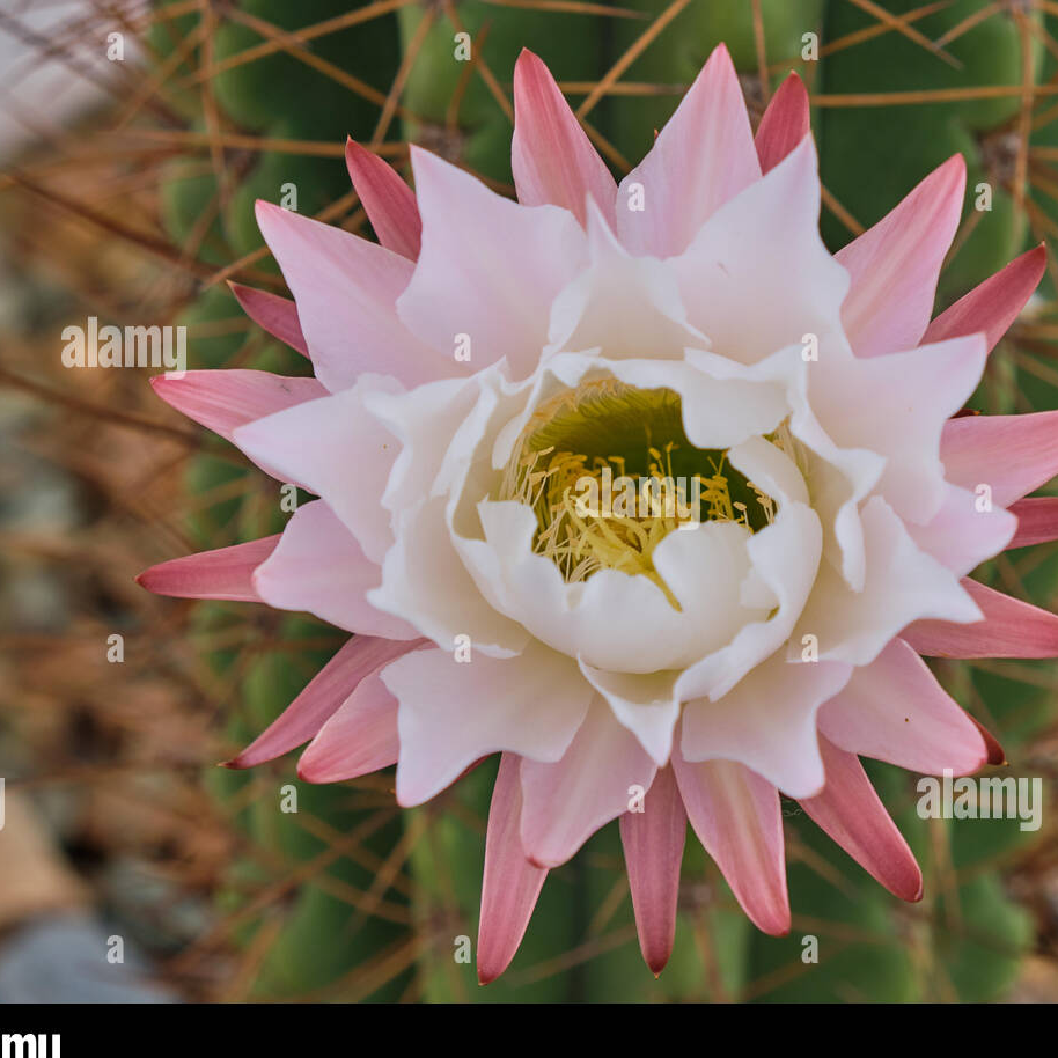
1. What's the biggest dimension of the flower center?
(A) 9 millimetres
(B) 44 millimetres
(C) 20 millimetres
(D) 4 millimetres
B
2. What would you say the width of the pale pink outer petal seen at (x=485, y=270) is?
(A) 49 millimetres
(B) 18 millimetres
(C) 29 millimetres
C
